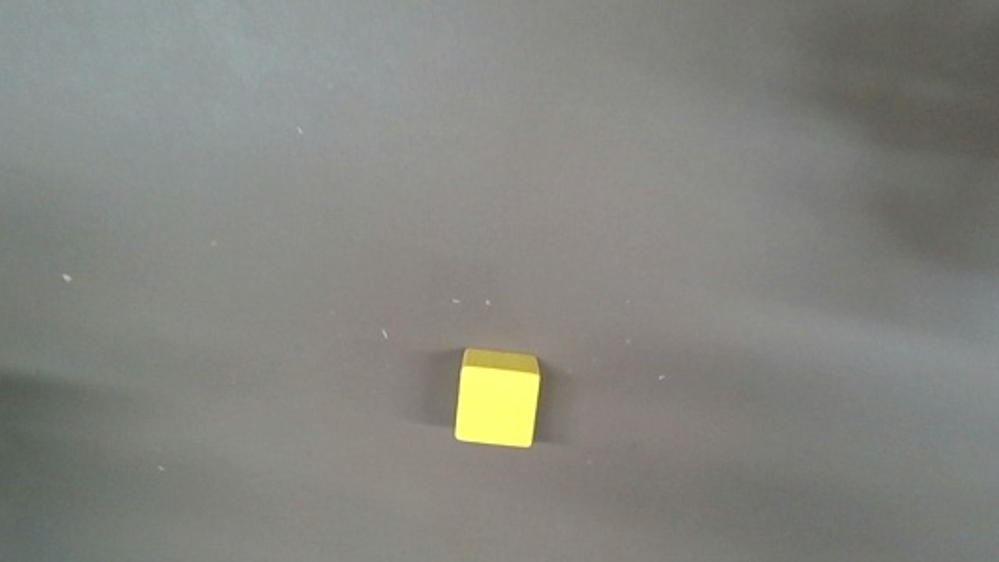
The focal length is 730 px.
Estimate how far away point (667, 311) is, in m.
0.498
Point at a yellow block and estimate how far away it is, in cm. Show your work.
Location: (498, 380)
Opposite edges: (493, 444), (502, 353)
Size in the image = sqrt((502 - 493)^2 + (444 - 353)^2) = 91 px
Actual size: about 6.0 cm
Depth = focal length * actual size / size in the image = 730 * 6.0 / 91 = 48.1 cm
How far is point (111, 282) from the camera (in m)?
0.495
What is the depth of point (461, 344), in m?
0.504
